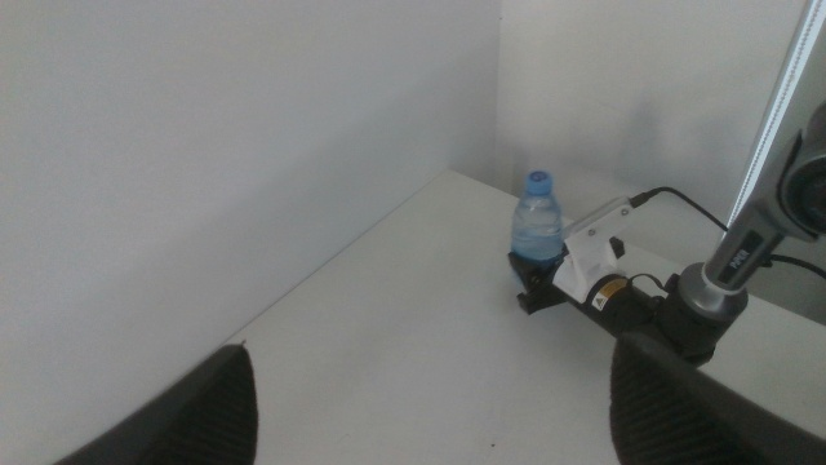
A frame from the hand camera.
Does the bottle measure wider than 4 cm across?
yep
Tell me the distance from the viewpoint to the bottle. Answer in centimetres. A rough figure will do.
It's roughly 69 cm from the lens.
